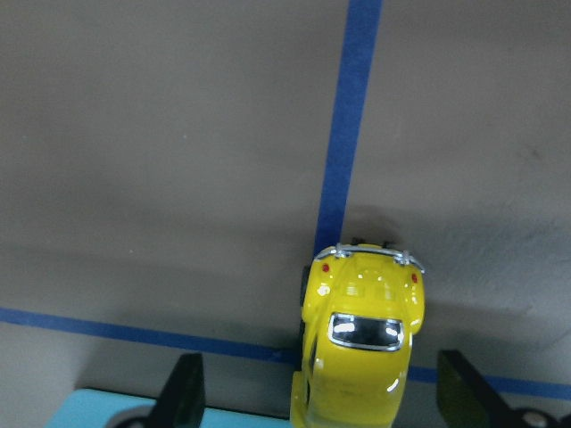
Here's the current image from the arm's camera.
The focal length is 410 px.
Q1. whether the spot at (215, 138) is farther from the viewer than the spot at (546, 342)
A1. No.

Q2. Is the spot at (367, 160) less than 20 centimeters out from the lens?
A2. Yes.

Q3. I'd like to know how much farther the spot at (501, 226) is than the spot at (319, 21) from where the camera is. (Unit: centimetres)
A3. 2.7 centimeters.

Q4. Which lies at a shorter distance from the camera: the spot at (312, 54) or the spot at (310, 411)?
A4. The spot at (312, 54).

